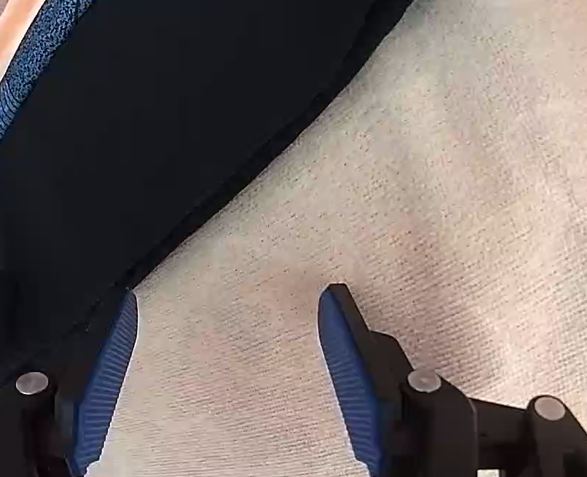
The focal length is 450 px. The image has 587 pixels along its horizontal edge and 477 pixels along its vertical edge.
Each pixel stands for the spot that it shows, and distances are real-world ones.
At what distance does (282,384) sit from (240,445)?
3.7cm

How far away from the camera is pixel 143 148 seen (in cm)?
17.1

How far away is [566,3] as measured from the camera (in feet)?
0.30

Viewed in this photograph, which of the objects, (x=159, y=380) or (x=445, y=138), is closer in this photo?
(x=445, y=138)

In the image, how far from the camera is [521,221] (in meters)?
0.11

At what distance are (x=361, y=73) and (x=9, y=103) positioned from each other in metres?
0.21

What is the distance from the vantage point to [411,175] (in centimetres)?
12.1

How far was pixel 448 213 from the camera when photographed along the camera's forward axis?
11.6 centimetres

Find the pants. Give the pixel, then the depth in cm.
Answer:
(207,36), 14.9 cm

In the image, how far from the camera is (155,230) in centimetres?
17.0

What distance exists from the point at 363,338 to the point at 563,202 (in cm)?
6.1

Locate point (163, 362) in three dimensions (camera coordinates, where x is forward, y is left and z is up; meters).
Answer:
(0.177, 0.053, -0.053)

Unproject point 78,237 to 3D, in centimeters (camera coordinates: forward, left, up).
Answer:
(19.8, 10.3, -0.2)

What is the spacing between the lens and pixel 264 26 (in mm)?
137

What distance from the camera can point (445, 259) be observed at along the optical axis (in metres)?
0.12

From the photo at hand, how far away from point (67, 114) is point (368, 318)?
16.9 cm

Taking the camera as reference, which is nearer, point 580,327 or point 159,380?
point 580,327

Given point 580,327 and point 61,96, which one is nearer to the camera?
point 580,327
